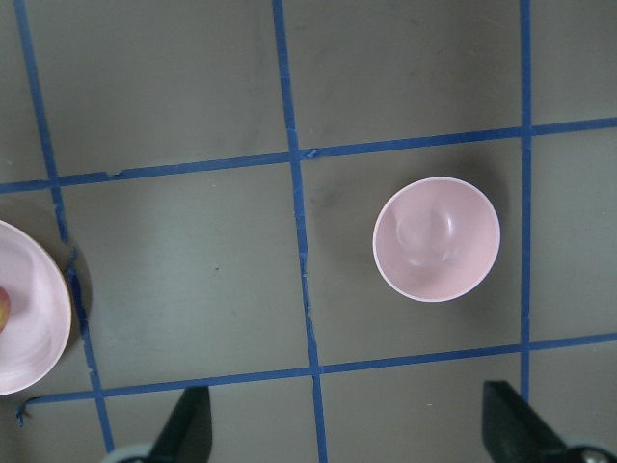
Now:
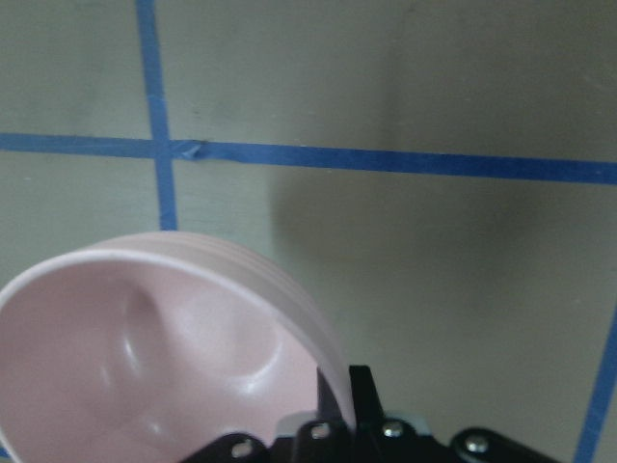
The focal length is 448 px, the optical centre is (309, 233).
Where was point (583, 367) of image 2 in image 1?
[516, 229]
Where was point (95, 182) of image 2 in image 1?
[256, 180]
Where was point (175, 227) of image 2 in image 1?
[302, 197]
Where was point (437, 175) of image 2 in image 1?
[432, 146]
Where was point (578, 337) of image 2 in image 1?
[510, 214]
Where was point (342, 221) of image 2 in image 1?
[391, 177]
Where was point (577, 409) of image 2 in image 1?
[519, 253]
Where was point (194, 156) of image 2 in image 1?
[312, 156]
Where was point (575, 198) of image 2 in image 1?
[493, 147]
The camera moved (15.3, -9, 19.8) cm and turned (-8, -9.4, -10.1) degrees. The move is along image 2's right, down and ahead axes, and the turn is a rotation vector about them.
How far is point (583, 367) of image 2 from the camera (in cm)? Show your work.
In image 1: (516, 229)
Lens distortion: small
With the camera's turn undone = (516, 229) rotated by (8, 9.4, 10.1) degrees = (618, 210)
Parallax in y = 210 - 367 = -157 px
Pixels from centre = 210 - 233 = -23 px
Depth = (focal length * move down - pixels from centre * move ahead) / parallax = (448 * (-9) - (-23) * 19.8) / (-157) = (-4032 - (-455.4)) / (-157) = -3576.6 / (-157) = 22.8 cm
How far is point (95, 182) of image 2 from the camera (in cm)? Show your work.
In image 1: (256, 180)
Lens distortion: small
With the camera's turn undone = (256, 180) rotated by (8, 9.4, 10.1) degrees = (345, 113)
Parallax in x = 345 - 95 = 250 px
Pixels from centre = 345 - 309 = 36 px
Depth = (focal length * move right - pixels from centre * move ahead) / parallax = (448 * 15.3 - 36 * 19.8) / 250 = (6854.4 - 712.8) / 250 = 6141.6 / 250 = 24.6 cm
